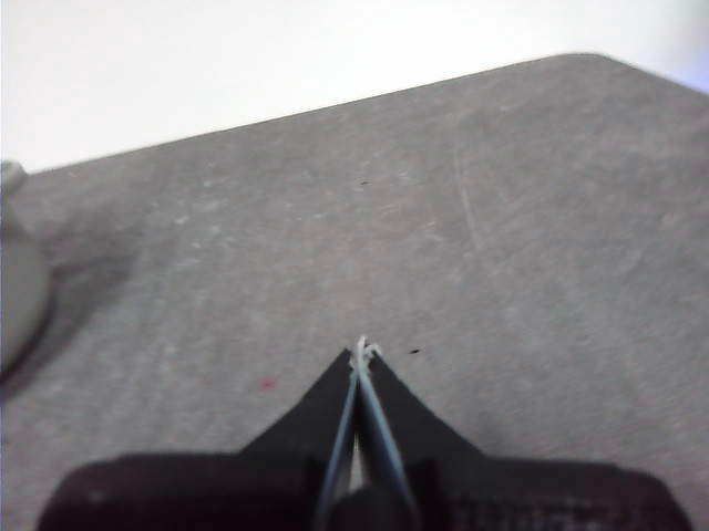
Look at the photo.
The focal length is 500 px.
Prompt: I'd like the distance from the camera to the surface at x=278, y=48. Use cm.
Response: Somewhere near 66.2 centimeters.

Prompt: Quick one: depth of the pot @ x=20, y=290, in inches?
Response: The camera is 13.4 inches from the pot @ x=20, y=290.

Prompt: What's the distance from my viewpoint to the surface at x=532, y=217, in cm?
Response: Roughly 39.1 centimeters.

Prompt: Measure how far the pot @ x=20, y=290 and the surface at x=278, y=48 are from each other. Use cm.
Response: Looks like 45.8 centimeters.

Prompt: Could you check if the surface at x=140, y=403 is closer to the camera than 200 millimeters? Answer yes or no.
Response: no

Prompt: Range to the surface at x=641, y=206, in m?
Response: Its depth is about 0.376 meters.

